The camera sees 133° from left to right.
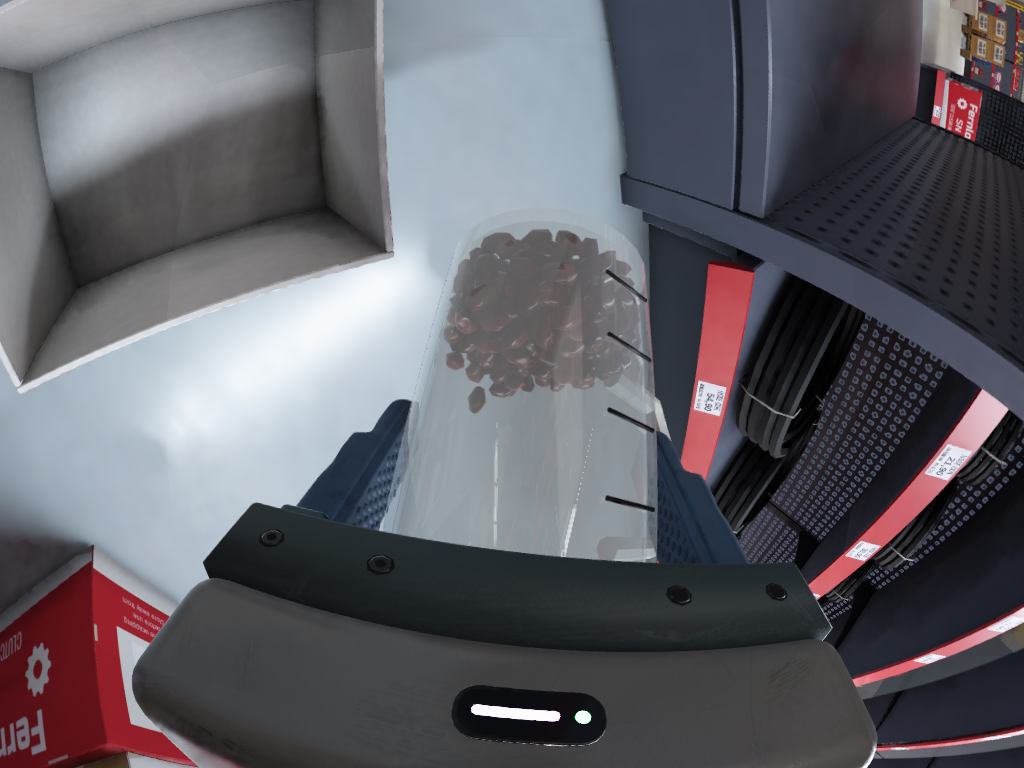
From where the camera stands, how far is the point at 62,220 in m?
0.16

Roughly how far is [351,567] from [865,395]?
97.9 centimetres

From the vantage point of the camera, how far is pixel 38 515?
21.7 cm

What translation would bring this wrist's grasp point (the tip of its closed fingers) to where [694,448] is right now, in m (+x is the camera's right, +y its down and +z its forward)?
(0.245, 0.068, 0.407)

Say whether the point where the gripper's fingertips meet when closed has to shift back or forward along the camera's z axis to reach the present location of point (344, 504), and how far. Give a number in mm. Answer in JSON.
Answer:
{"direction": "back", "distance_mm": 64}

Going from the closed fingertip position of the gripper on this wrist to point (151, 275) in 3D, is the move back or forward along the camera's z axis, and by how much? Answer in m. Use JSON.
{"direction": "forward", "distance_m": 0.029}

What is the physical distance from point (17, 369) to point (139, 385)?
0.16m

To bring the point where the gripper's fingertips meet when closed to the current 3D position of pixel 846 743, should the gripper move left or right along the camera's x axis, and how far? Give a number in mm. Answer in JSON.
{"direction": "right", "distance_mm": 40}

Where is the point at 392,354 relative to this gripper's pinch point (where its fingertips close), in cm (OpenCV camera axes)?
(-11.3, -4.7, 22.3)

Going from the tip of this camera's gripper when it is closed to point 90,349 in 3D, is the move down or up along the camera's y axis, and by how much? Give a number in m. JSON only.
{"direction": "up", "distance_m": 0.036}

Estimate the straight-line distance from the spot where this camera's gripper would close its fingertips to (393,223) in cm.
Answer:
23.7

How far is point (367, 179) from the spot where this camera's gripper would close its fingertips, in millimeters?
145

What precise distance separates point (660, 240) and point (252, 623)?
1.715 feet

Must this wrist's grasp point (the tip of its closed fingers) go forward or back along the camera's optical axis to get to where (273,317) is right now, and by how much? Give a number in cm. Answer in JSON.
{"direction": "forward", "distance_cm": 13.8}

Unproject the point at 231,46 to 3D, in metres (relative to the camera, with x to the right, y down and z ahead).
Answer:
(-0.173, -0.208, 0.177)

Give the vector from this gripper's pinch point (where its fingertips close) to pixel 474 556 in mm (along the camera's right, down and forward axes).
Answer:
(-12, 9, -91)

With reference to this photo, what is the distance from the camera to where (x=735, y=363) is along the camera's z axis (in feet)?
1.43

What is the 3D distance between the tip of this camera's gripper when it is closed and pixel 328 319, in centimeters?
23.8

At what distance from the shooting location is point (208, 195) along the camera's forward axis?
0.22 meters

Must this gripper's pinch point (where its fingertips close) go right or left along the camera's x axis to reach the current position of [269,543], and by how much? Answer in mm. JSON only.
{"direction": "left", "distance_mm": 48}
